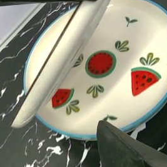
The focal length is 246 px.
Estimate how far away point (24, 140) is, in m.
0.349
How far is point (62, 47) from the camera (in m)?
0.168
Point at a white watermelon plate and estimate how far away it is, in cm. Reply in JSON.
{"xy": [127, 61], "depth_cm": 30.1}
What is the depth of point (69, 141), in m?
0.317
